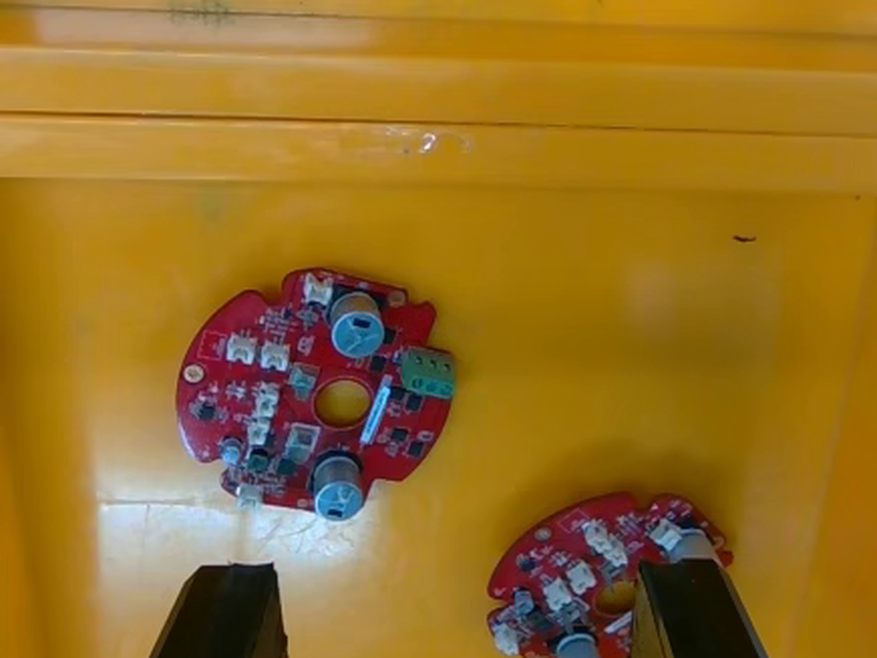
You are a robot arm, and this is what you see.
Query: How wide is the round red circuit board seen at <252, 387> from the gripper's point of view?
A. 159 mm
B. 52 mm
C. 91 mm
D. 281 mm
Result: C
